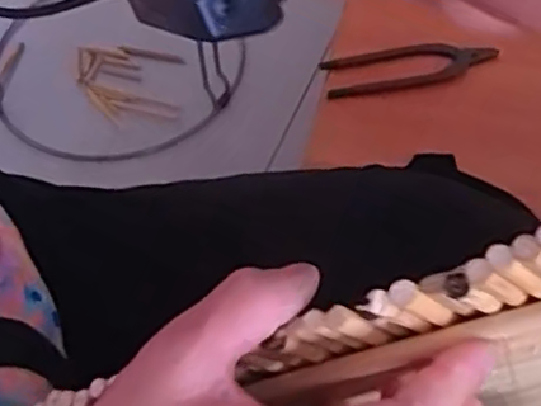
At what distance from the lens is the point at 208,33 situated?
226mm

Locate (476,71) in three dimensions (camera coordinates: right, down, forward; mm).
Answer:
(183, -119, 677)

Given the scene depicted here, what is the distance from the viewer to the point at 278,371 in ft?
0.918

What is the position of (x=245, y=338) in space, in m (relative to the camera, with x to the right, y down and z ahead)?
(-0.009, 0.042, 0.246)

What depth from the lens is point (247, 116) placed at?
1.063 meters

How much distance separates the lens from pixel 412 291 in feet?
0.769

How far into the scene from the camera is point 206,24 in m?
0.224

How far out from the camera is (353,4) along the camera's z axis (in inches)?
28.58

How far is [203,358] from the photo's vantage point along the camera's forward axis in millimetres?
241

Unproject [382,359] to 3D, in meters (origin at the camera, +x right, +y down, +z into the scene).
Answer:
(0.037, 0.051, 0.262)

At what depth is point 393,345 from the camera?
262mm

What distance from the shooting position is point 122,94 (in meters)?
0.954
